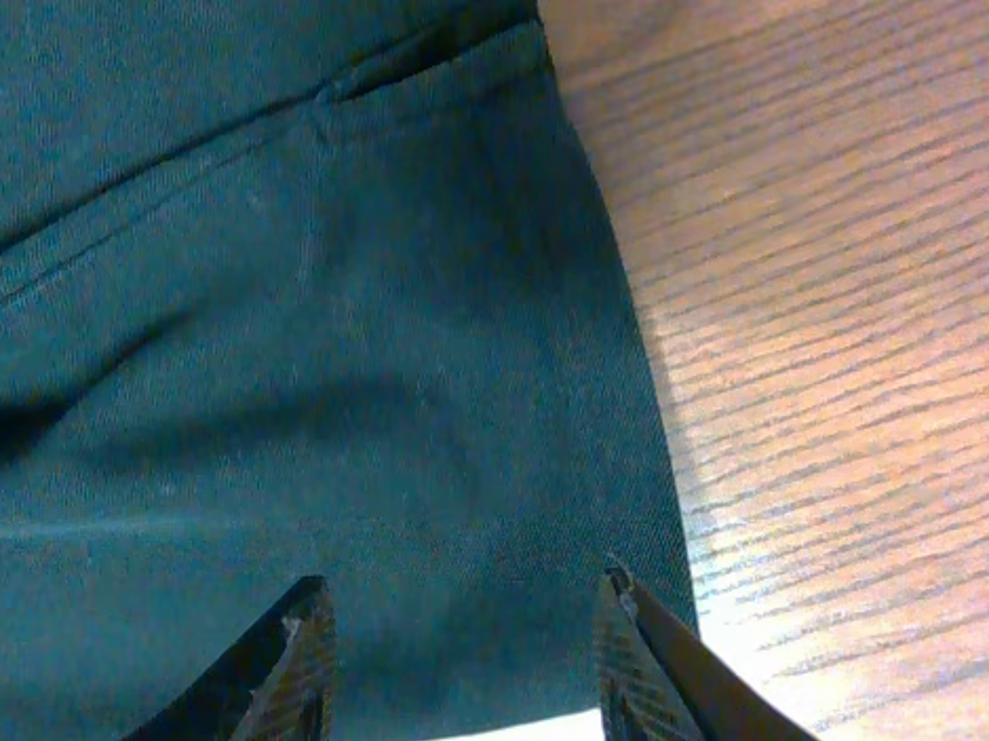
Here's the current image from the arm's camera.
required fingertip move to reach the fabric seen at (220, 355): Left by 5.6 cm, then up by 0.9 cm, then forward by 7.4 cm
